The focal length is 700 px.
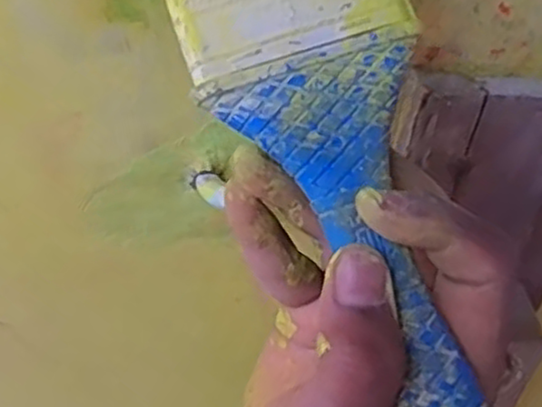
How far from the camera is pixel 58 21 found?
276 mm

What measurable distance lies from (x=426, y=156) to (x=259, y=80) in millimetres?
130

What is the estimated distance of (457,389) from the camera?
20.8 cm

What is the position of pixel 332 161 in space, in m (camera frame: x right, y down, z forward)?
(0.018, -0.013, 0.213)

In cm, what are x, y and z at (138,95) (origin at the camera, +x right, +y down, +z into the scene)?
(-6.0, -4.9, 30.7)

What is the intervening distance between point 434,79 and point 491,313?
0.400 ft

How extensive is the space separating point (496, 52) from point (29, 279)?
0.263 meters

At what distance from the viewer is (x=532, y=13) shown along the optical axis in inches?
11.77

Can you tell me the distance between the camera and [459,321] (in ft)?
0.707

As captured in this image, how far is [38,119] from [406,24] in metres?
0.174

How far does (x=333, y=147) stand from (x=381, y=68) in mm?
28

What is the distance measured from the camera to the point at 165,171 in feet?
1.111

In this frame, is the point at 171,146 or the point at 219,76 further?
the point at 171,146

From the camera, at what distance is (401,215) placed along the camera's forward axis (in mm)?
201

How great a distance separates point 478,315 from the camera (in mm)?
213

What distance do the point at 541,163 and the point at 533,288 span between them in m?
0.084

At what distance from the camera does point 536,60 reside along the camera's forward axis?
0.314 m

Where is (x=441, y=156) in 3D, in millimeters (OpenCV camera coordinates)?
(73, -22, 319)

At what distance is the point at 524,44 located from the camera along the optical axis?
12.17 inches
